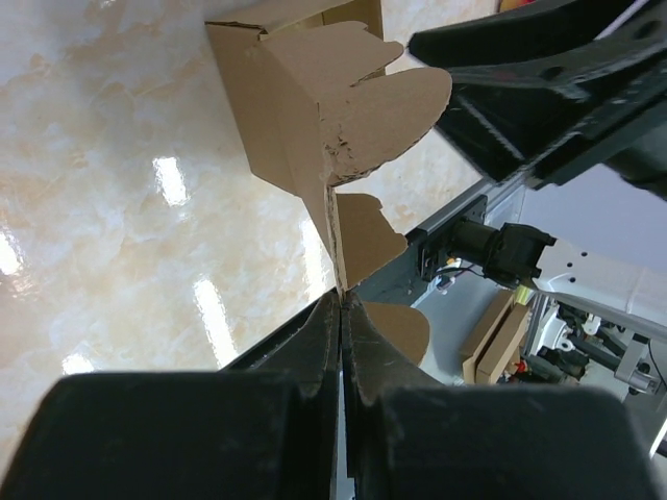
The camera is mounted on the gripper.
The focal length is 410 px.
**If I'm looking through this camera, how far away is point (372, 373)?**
~0.078 meters

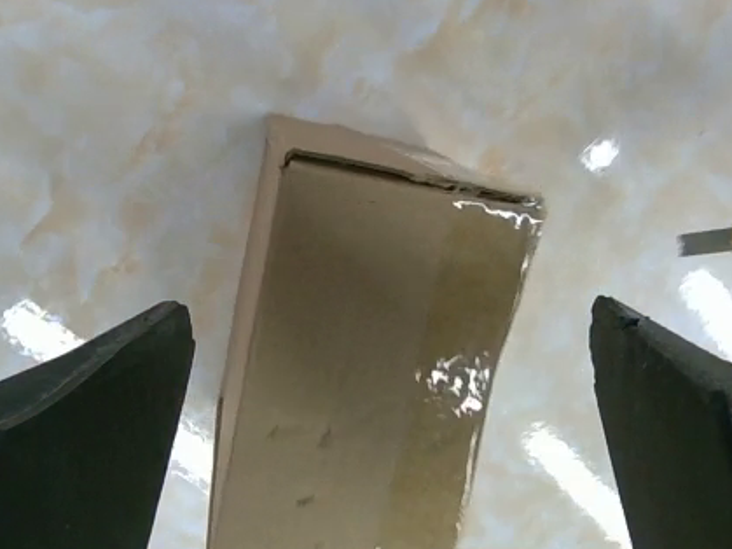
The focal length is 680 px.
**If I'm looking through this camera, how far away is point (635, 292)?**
~0.286 meters

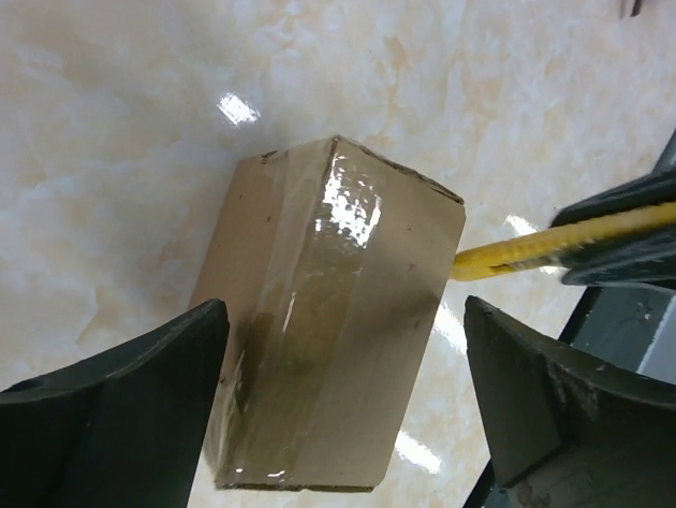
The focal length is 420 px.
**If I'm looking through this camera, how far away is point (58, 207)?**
~0.179 meters

